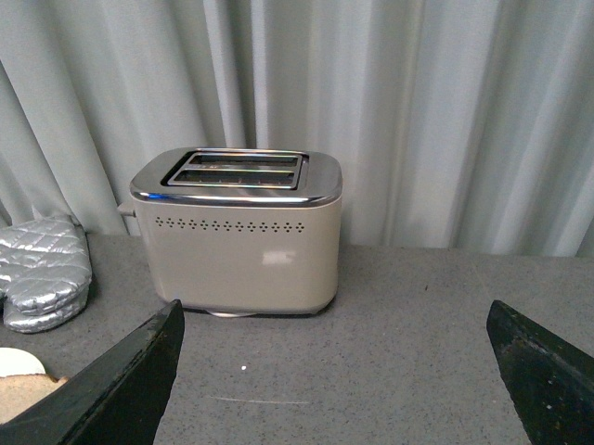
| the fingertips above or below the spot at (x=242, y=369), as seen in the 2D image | above |
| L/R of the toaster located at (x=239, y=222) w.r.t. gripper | left |
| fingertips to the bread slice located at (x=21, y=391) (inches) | 17 |
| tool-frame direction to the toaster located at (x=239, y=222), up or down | down |
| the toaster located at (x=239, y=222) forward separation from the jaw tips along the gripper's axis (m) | 0.28 |
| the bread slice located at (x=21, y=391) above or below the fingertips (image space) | below |
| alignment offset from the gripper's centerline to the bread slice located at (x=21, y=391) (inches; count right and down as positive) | (-12, 11) |
